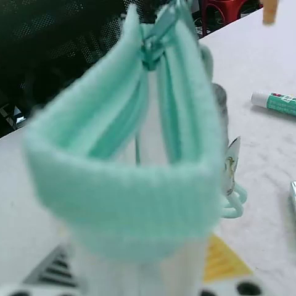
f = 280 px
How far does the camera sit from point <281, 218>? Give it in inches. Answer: It's about 9.6 in away.
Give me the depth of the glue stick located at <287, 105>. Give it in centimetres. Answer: 30.9 cm from the camera.
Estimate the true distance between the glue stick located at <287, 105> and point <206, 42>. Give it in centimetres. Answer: Straight line: 23.9 cm.
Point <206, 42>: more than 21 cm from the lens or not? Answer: Yes.
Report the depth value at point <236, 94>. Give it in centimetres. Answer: It's roughly 37.8 cm from the lens.
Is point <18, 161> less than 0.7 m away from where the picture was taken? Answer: Yes.
